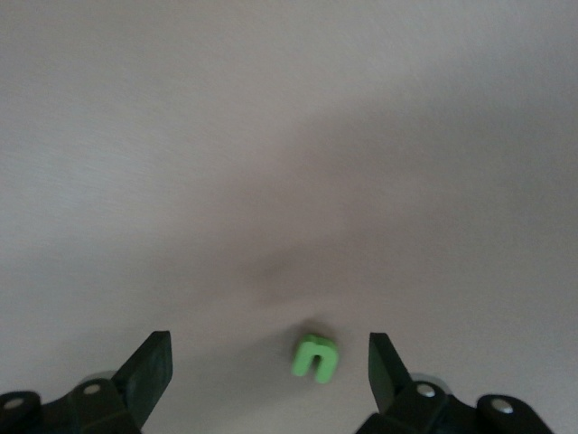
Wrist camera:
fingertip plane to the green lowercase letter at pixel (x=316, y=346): 3.4 centimeters
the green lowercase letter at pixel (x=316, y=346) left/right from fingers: right: 2.4 centimeters
